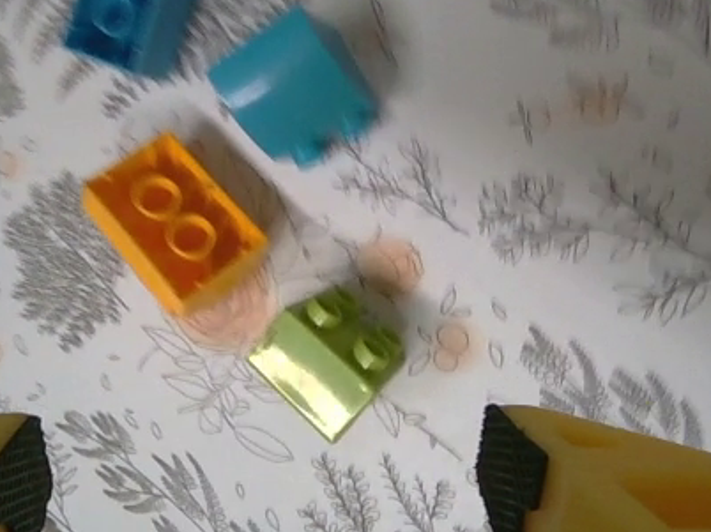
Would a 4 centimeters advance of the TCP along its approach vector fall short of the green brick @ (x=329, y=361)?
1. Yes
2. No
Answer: 1
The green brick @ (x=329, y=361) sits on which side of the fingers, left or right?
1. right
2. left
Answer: 1
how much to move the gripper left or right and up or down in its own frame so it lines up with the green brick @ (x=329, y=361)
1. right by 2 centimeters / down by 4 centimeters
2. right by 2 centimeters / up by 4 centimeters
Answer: 1
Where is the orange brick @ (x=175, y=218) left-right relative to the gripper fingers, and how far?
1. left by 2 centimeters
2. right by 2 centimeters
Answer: 1
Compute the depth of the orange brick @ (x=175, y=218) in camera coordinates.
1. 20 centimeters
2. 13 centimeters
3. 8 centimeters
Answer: 1
